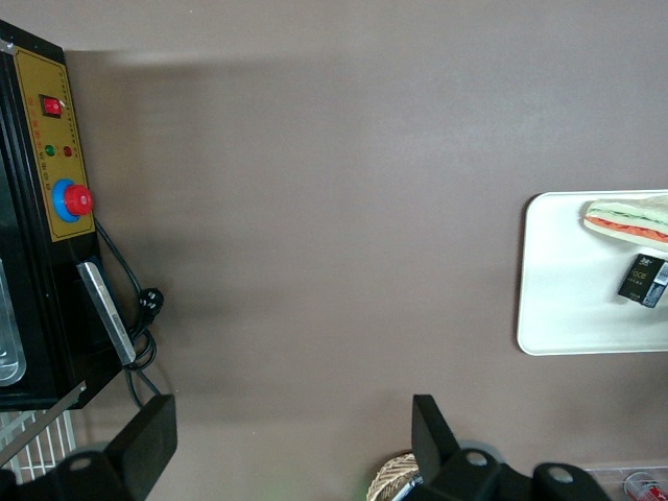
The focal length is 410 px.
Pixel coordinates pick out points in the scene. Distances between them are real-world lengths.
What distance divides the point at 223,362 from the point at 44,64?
0.461 metres

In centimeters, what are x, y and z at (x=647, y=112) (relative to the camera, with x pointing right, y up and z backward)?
(43.5, 20.1, -56.4)

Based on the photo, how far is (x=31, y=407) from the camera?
0.488m

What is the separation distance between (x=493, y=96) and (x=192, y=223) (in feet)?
1.520

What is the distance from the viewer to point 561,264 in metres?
0.607

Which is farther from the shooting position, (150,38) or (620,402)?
(620,402)

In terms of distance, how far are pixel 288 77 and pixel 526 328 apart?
0.513 meters

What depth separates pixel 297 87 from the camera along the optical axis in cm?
55.6

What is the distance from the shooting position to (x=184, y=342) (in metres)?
0.630

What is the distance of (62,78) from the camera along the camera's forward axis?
0.523 meters

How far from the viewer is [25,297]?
46.3 centimetres

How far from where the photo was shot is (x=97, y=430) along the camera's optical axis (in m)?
0.668

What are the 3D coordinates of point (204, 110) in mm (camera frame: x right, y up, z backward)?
(-185, 203, -562)

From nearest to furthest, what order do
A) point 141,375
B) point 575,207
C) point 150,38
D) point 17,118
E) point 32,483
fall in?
point 32,483, point 17,118, point 150,38, point 575,207, point 141,375

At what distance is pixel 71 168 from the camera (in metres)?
0.527

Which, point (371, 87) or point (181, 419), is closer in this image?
point (371, 87)

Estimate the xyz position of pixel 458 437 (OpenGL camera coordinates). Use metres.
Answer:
(0.206, -0.307, -0.680)

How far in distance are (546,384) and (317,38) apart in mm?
629

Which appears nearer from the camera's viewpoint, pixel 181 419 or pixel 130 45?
pixel 130 45

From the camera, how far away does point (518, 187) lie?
0.583 meters

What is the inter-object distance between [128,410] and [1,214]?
410 millimetres

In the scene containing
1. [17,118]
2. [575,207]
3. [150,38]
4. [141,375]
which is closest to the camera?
[17,118]

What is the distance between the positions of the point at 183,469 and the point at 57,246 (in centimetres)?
41.9
